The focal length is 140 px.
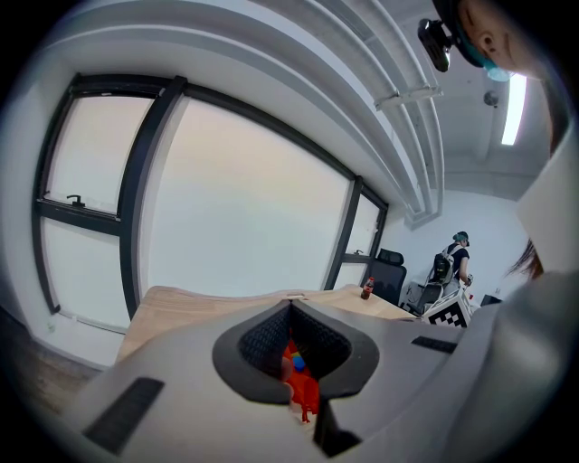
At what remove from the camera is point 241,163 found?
0.780 m

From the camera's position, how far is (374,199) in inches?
59.95

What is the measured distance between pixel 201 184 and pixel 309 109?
759mm

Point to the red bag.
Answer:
[303,391]

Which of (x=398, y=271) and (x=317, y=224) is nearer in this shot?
(x=317, y=224)

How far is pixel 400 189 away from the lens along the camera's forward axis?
4.389ft

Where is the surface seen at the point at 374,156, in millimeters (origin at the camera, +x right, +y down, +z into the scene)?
(716, -631, 928)

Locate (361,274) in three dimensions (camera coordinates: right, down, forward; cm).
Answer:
(109.0, 61.2, 184.3)

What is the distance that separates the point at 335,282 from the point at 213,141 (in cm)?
161.2

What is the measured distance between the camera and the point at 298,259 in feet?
3.815

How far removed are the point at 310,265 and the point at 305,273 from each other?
92mm

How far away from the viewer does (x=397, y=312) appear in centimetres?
68.5

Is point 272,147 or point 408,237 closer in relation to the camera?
point 272,147

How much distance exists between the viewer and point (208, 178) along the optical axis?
0.707 m

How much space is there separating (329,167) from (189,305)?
4.483 feet

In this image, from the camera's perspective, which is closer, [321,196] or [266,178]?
[266,178]

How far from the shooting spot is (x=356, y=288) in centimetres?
102.3

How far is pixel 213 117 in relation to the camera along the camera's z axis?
2.048 feet
